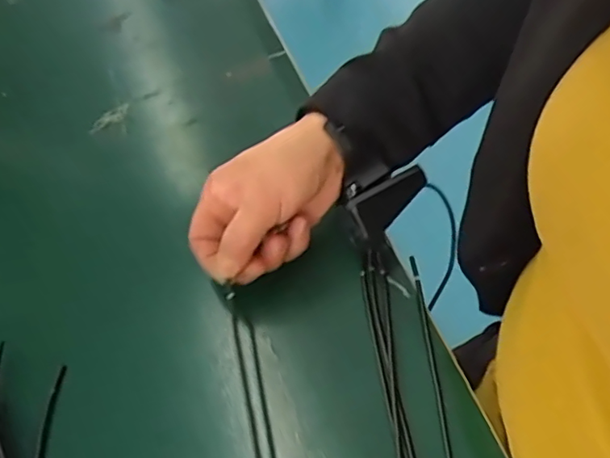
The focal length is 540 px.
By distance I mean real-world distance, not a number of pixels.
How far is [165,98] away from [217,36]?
0.234 m

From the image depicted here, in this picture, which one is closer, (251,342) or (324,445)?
(324,445)

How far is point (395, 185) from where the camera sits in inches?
14.06

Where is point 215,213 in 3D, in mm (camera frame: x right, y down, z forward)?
(-57, -10, 347)

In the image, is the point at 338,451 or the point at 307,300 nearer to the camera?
the point at 338,451

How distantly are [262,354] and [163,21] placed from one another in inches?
17.75

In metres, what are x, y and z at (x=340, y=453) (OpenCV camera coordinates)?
(0.021, 0.131, 0.314)

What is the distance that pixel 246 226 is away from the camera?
324 mm

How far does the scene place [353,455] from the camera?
314mm

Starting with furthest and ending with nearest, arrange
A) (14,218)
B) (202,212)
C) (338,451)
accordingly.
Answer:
(14,218) > (202,212) > (338,451)

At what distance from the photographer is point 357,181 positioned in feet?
1.155

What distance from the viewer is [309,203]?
345mm

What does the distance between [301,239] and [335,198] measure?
0.115 ft

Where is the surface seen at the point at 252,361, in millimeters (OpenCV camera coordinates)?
(-34, 85, 348)

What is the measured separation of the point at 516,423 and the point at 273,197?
183mm

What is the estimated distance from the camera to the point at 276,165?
1.080 feet

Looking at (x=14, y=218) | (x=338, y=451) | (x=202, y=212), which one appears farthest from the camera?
(x=14, y=218)

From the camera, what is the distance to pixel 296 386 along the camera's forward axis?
1.103 ft

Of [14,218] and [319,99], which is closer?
[319,99]

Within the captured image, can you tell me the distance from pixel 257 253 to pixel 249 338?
0.059m

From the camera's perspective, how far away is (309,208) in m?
0.348

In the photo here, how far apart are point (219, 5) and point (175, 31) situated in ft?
0.208

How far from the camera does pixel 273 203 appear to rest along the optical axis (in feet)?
1.065
